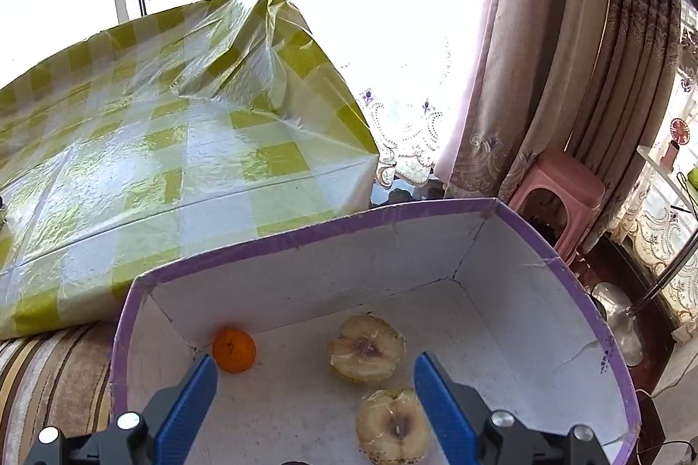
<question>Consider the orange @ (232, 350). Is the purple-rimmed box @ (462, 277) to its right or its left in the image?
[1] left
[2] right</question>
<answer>2</answer>
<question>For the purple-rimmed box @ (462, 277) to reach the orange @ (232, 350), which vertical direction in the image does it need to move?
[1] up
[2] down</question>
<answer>2</answer>
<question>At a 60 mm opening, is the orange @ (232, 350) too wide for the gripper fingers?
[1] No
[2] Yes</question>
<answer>1</answer>
